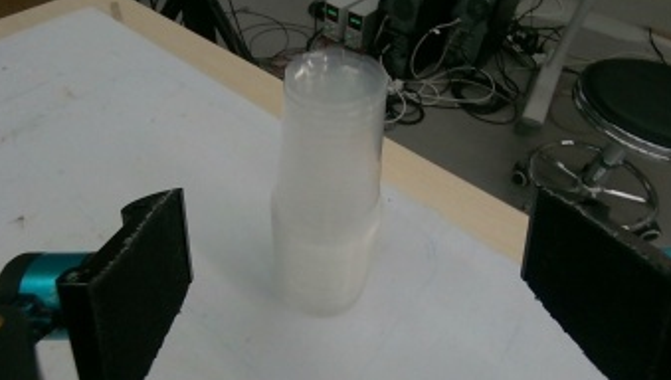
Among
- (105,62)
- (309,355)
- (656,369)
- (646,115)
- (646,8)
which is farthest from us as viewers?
(646,8)

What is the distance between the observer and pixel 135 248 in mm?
73

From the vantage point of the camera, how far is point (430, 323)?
321 mm

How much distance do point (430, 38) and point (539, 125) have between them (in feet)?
1.588

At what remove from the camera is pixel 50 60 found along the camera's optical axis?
49.9 centimetres

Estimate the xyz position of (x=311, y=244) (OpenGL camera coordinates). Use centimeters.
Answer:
(-1.4, -3.2, -25.5)

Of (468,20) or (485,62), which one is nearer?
(468,20)

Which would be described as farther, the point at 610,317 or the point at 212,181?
the point at 212,181

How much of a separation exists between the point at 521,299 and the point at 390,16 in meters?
1.367

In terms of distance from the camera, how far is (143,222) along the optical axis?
0.257ft

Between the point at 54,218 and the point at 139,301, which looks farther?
the point at 54,218

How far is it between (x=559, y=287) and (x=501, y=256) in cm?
29.2

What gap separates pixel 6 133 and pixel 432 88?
1428 mm

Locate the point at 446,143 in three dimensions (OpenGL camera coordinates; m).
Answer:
(0.364, 0.154, -1.449)

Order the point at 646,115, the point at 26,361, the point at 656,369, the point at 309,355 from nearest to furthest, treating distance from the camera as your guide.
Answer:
the point at 26,361 → the point at 656,369 → the point at 309,355 → the point at 646,115

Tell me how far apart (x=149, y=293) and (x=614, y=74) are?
112.5cm

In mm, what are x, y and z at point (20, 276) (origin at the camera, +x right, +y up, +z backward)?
(-53, -15, -69)

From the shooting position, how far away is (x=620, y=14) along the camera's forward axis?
142.9 centimetres

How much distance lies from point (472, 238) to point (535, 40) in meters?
1.717

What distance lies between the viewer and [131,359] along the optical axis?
0.233ft

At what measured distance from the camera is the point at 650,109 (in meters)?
0.889

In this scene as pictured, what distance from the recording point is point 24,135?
0.413 m

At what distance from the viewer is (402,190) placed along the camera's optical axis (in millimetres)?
430
